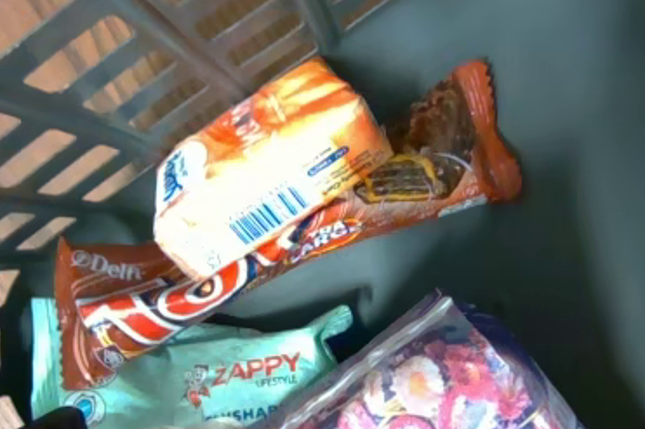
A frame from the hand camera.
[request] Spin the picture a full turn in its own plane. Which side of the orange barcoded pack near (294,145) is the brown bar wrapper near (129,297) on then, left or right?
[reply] left
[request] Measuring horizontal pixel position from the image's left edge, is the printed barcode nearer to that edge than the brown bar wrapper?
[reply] no
